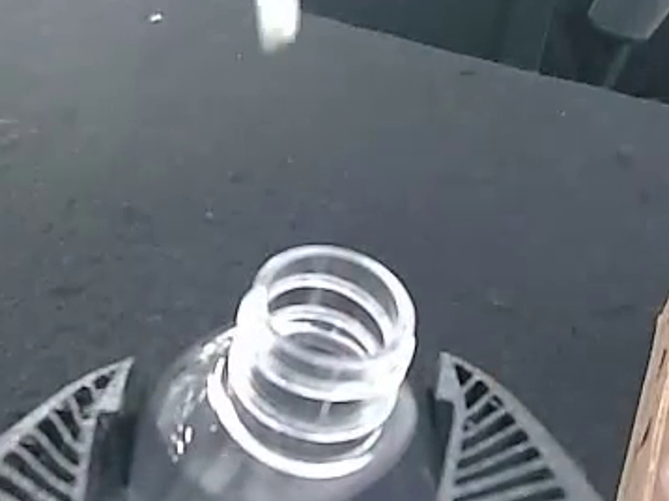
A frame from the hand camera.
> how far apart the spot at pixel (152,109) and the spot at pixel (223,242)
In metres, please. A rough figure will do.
0.11
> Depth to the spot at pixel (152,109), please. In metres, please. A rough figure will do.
0.42
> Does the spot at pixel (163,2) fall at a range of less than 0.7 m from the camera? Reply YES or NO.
YES
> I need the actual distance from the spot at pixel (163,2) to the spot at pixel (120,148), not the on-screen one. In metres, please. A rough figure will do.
0.16
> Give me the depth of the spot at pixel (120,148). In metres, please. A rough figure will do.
0.39
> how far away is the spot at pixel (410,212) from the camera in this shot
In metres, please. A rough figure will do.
0.37
